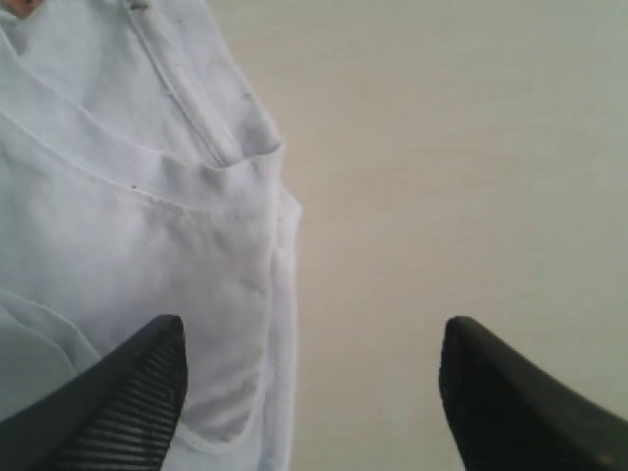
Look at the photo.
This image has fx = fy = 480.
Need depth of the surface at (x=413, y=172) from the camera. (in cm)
I'd say 17.6 cm.
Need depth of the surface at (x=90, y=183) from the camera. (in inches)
It's roughly 7.4 in from the lens.
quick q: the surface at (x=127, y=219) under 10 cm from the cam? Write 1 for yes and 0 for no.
0
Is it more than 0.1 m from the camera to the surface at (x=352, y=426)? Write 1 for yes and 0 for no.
1
